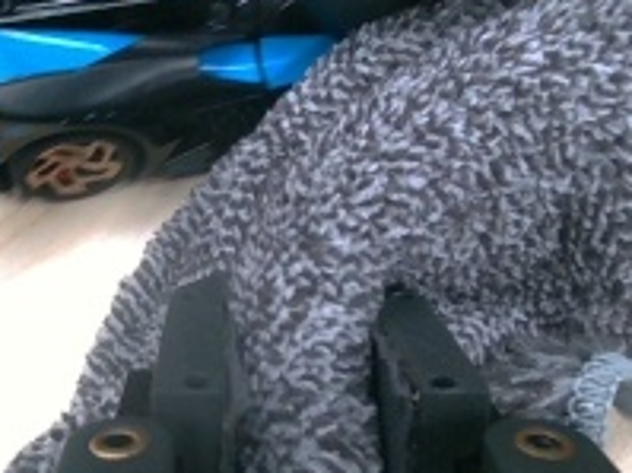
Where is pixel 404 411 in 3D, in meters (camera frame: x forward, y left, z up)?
(0.067, -0.008, -0.017)

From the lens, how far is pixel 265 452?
7.0 cm

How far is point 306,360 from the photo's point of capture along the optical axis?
0.244 ft

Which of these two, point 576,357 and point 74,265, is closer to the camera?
point 576,357

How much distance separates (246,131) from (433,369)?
73mm

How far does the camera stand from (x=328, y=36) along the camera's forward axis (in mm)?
123

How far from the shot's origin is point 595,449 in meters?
0.068

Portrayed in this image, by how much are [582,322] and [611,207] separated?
0.015m

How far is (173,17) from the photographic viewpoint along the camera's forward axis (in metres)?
0.116

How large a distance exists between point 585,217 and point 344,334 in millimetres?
33

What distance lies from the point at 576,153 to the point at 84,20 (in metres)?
0.078

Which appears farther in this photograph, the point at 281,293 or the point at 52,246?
the point at 52,246

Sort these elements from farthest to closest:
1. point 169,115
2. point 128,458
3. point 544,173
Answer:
point 169,115, point 544,173, point 128,458

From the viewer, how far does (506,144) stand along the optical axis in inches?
3.38

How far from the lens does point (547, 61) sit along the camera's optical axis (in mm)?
88

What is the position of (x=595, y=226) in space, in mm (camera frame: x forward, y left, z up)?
(86, -32, 1)

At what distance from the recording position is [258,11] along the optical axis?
0.120 meters
